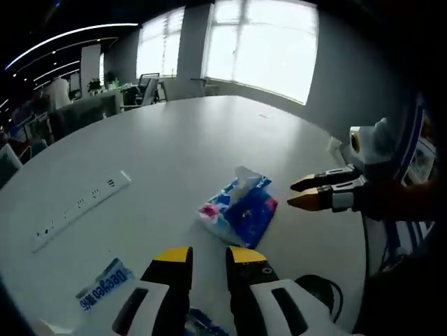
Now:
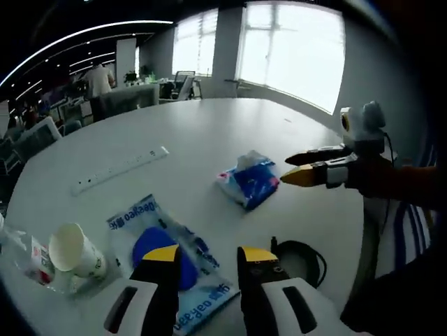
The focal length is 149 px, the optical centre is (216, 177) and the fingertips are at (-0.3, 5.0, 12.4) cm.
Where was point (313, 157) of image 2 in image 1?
[320, 181]
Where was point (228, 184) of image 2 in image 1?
[216, 224]
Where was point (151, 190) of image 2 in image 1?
[116, 240]
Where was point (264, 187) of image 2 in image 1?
[263, 217]
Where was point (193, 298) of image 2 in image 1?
out of view
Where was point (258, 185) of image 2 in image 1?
[255, 217]
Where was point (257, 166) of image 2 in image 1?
[252, 191]
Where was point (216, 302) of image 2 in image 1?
out of view
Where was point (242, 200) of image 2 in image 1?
[237, 242]
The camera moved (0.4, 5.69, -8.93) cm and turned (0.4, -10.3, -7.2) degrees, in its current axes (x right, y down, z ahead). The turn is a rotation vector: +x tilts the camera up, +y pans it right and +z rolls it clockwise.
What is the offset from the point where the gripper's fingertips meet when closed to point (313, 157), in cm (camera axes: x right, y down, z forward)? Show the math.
Same point in image 1: (320, 181)
Lens distortion: too large to triangulate
Depth by eye ≈ 21.8 cm
Right of the camera ≈ 16.9 cm
Down from the camera ≈ -3.5 cm
Offset = (right, down, depth) - fingertips = (16.9, -3.5, 21.8) - (-0.3, 5.0, 12.4) = (17.2, -8.5, 9.4) cm
Is that point where the fingertips would close? no
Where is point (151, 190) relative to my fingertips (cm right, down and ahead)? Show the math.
Same point in image 1: (116, 240)
Lens distortion: too large to triangulate
Depth by eye ≈ 29.9 cm
Right of the camera ≈ -14.1 cm
Down from the camera ≈ 2.6 cm
Offset = (right, down, depth) - fingertips = (-14.1, 2.6, 29.9) - (-0.3, 5.0, 12.4) = (-13.8, -2.4, 17.5) cm
Is that point where the fingertips would close? no
